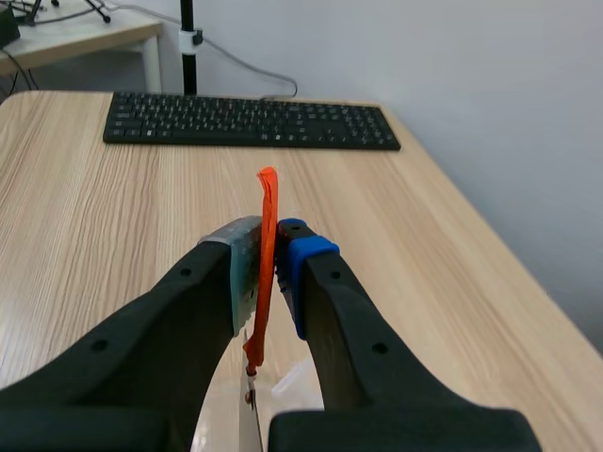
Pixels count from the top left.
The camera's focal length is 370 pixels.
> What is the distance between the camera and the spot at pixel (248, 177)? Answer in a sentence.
Seen from the camera, the spot at pixel (248, 177) lies at a depth of 462 mm.
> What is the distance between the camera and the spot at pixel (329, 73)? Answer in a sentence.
Seen from the camera, the spot at pixel (329, 73) lies at a depth of 701 mm.
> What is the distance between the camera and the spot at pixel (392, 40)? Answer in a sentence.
Seen from the camera, the spot at pixel (392, 40) lies at a depth of 615 mm.
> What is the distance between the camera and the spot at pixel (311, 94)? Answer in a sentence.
Seen from the camera, the spot at pixel (311, 94) lies at a depth of 743 mm.
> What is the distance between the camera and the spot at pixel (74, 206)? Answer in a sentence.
Seen from the camera, the spot at pixel (74, 206) lies at a depth of 379 mm.
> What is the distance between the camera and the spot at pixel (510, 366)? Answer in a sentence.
Seen from the camera, the spot at pixel (510, 366) lies at a depth of 324 mm.
